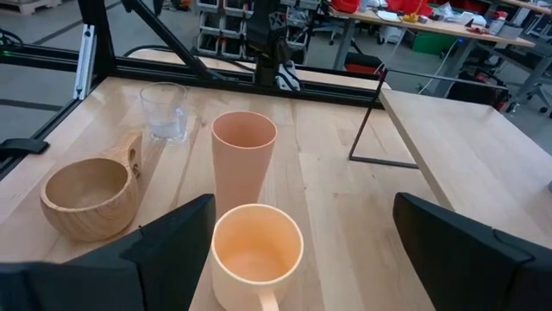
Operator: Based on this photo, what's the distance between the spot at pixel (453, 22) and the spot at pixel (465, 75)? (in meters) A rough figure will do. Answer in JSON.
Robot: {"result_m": 0.58}
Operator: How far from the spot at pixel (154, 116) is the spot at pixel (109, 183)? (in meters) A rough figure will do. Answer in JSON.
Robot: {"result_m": 0.15}
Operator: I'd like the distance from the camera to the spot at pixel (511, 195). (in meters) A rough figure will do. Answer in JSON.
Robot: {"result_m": 0.28}
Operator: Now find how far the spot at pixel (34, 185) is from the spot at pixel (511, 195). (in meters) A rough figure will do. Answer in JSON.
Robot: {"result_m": 0.57}
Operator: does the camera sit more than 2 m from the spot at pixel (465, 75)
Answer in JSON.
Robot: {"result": true}
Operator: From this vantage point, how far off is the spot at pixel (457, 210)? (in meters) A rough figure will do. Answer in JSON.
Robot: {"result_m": 0.25}
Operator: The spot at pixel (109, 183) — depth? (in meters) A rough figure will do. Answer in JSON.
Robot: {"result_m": 0.36}
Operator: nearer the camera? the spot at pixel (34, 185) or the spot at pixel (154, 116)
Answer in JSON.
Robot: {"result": "spot at pixel (34, 185)"}
